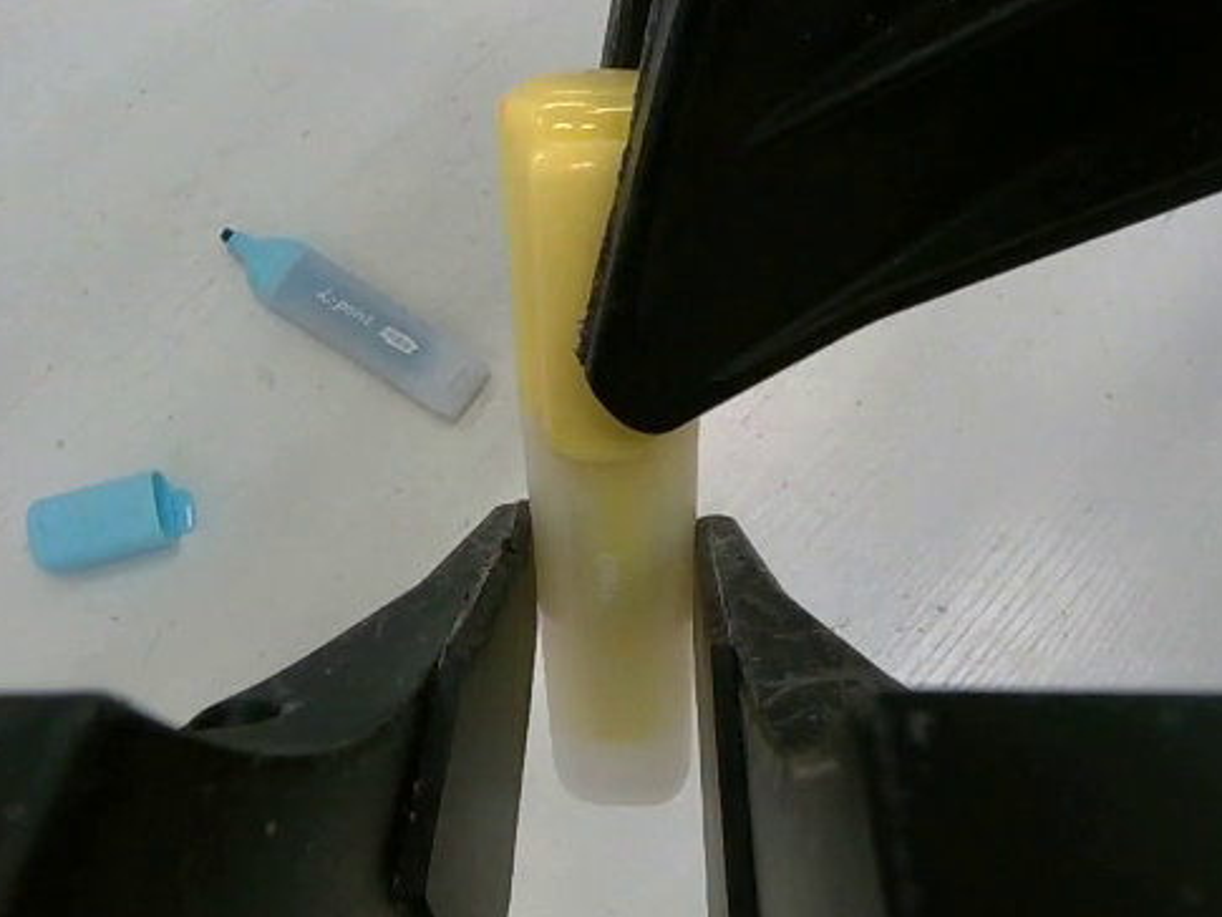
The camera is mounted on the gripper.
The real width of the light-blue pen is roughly 24 millimetres.
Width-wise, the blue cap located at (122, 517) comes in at 23 millimetres.
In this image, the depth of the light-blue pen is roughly 325 millimetres.
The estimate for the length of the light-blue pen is 103 millimetres.
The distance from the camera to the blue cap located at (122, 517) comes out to 298 millimetres.
